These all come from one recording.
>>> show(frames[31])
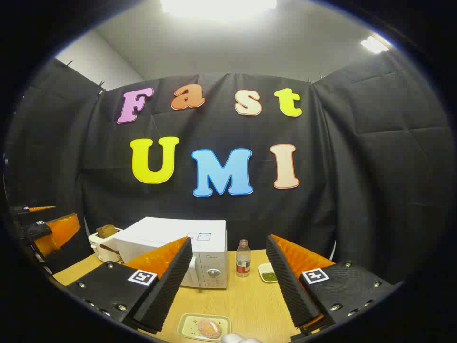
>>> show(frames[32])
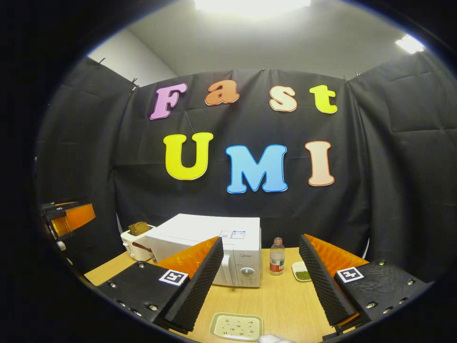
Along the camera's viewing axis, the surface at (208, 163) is 86.9 centimeters out.
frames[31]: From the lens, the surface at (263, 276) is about 46.5 centimeters away.
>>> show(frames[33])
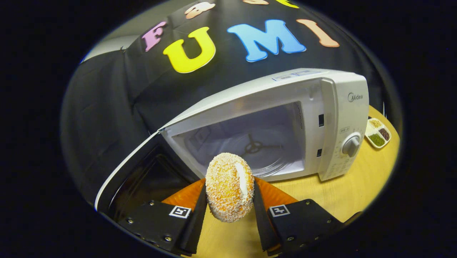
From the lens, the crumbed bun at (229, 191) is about 9.7 centimeters away.
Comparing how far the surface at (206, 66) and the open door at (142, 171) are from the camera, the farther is the surface at (206, 66).
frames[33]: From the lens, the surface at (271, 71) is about 43.8 centimeters away.
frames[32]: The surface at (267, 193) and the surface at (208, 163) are 38.2 centimeters apart.
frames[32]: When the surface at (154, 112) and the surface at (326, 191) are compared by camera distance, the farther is the surface at (154, 112).
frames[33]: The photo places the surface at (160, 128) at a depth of 21.7 centimeters.
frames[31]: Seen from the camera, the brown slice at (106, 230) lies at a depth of 49.0 centimeters.
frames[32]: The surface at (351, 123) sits 70.3 centimeters from the camera.
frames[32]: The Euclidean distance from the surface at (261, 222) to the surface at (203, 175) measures 45.2 centimeters.
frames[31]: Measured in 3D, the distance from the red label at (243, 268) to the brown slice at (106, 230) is 63.7 centimeters.
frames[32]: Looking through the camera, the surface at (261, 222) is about 79.8 centimeters away.
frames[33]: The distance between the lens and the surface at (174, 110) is 66.2 centimeters.
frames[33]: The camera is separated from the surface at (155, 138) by 19.2 centimeters.
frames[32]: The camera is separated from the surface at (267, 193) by 80.3 centimeters.
